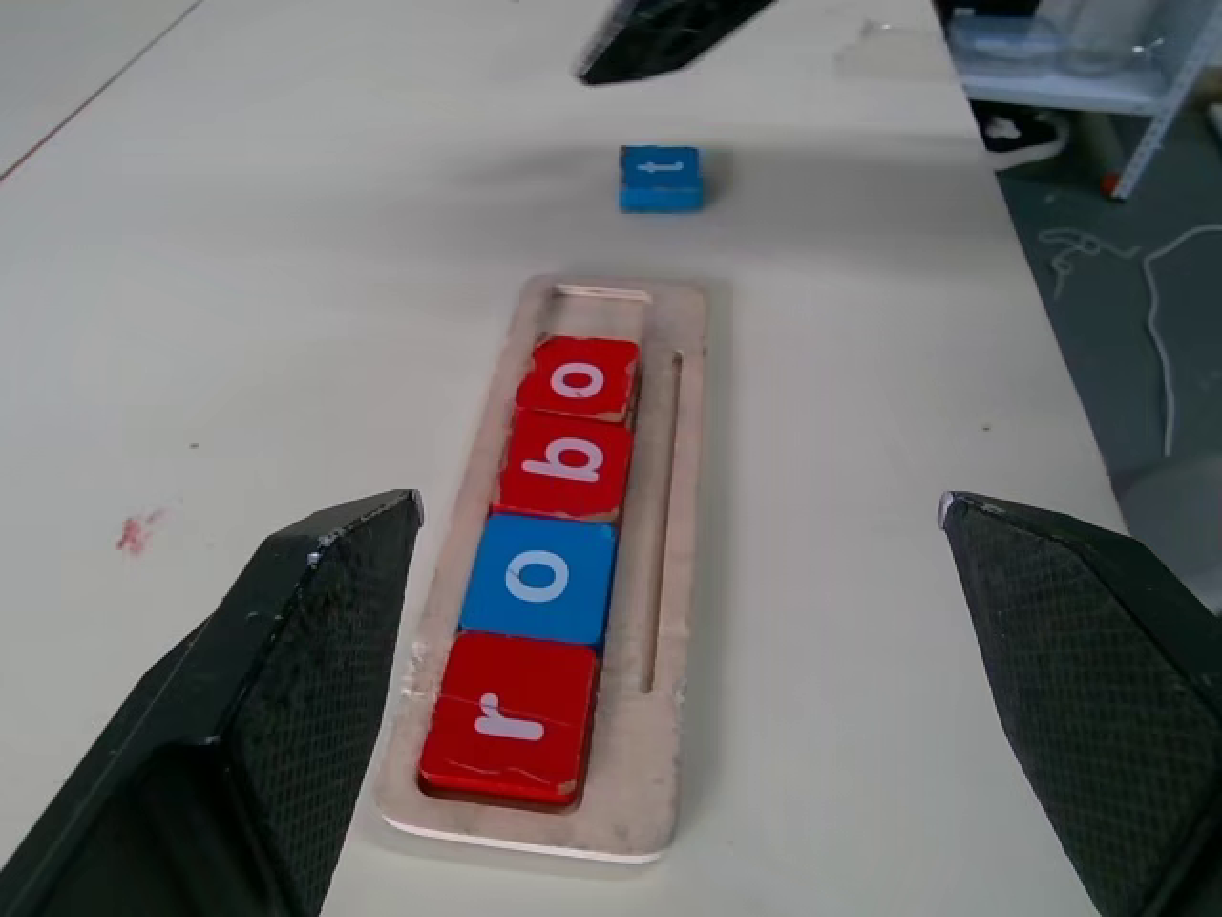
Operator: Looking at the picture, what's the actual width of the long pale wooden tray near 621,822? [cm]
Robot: 5.9
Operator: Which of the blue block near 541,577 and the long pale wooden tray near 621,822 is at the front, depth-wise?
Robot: long pale wooden tray
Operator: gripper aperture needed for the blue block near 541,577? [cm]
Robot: 3.1
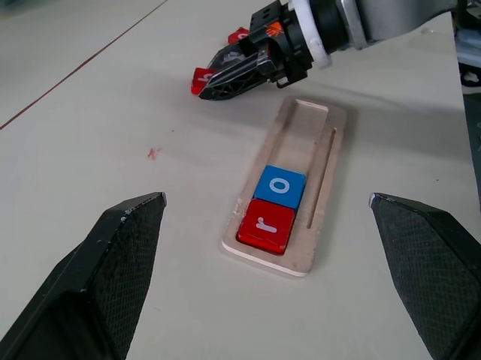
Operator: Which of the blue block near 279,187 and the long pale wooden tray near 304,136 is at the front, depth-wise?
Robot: blue block
